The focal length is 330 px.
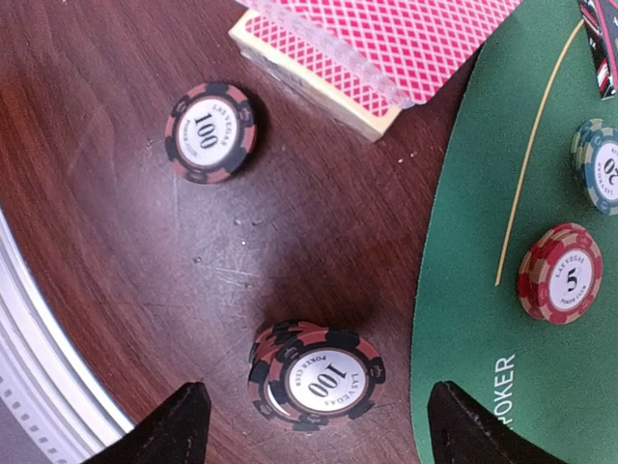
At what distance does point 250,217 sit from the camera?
0.126 meters

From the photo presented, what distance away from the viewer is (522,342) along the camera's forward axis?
126 millimetres

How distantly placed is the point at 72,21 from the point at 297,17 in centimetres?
13.5

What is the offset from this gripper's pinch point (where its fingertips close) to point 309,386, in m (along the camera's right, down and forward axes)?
(-0.003, -0.003, 0.008)

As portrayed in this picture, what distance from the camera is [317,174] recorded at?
122 mm

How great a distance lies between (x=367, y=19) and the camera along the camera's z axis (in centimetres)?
8.0

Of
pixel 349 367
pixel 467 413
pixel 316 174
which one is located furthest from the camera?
pixel 316 174

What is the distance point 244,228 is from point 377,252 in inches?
2.06

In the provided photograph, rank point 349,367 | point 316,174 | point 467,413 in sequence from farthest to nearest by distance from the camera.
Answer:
point 316,174
point 349,367
point 467,413

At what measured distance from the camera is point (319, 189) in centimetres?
12.3

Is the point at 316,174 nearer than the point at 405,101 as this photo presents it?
No

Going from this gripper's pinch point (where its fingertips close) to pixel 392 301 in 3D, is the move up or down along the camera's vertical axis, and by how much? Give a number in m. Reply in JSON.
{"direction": "up", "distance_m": 0.026}

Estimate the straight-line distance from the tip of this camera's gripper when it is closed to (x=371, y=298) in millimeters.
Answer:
50

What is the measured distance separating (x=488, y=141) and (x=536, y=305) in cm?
7.1

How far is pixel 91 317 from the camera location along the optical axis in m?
0.136

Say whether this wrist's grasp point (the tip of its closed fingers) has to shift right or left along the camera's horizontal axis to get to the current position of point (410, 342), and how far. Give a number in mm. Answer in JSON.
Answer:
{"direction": "right", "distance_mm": 40}

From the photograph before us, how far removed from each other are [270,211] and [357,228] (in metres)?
0.034

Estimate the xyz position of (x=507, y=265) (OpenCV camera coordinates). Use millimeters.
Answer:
(82, 15, 122)

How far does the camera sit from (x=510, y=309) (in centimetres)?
12.4

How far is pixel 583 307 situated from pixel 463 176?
0.084 metres

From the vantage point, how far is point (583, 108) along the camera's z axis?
109 millimetres

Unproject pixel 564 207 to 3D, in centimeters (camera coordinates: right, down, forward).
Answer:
(11.2, -1.0, 11.7)

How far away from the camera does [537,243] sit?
11.7 cm

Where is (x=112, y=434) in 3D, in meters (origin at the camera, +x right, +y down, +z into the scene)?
(-0.123, 0.125, 0.147)

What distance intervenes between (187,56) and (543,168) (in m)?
0.158

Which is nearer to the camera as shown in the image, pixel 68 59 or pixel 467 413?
pixel 467 413
